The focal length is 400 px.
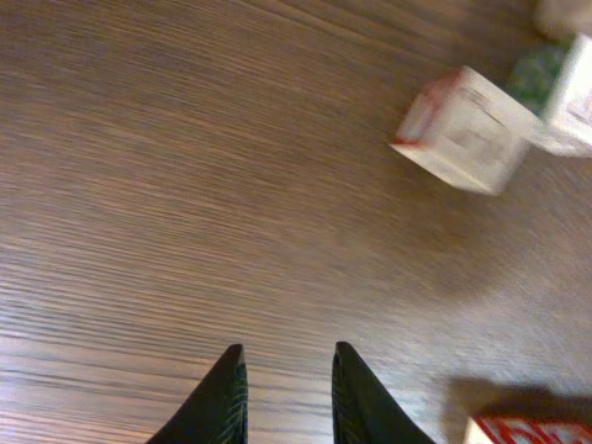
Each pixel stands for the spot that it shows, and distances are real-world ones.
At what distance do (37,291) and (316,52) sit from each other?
14.1 centimetres

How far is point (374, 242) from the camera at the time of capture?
0.17 m

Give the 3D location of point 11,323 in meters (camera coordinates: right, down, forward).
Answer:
(-0.111, 0.040, 0.155)

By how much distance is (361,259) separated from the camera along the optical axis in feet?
0.55

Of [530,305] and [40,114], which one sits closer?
[40,114]

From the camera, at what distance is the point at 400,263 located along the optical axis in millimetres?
169

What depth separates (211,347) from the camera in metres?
0.17

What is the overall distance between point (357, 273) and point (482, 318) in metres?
0.06

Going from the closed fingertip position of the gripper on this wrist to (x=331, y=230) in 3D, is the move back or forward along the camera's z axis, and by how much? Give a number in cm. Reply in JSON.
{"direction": "forward", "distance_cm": 6.8}

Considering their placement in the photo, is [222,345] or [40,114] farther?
[222,345]

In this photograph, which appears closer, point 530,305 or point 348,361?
point 348,361

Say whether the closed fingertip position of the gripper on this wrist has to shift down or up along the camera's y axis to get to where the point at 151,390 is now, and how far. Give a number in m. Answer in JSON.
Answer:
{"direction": "down", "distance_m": 0.037}

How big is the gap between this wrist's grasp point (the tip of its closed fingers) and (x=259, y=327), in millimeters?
74

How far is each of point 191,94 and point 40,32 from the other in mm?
55

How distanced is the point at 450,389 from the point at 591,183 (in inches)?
4.36

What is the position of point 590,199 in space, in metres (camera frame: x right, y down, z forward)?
(0.129, -0.010, 0.175)

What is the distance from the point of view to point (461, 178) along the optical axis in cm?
14.0

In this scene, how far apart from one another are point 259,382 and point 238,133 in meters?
0.10

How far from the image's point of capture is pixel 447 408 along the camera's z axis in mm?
186

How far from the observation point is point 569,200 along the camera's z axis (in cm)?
17.3

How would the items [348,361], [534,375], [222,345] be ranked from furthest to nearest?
[534,375] → [222,345] → [348,361]

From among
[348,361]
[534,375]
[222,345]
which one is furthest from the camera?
[534,375]

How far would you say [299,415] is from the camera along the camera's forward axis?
17.7 cm

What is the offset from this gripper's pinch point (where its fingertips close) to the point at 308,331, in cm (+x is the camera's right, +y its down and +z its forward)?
(0.7, 1.2, 7.5)

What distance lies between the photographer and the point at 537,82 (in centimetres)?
14.3

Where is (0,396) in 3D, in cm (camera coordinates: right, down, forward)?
(-11.9, 7.1, 15.9)

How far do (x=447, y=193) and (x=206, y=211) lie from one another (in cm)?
9.8
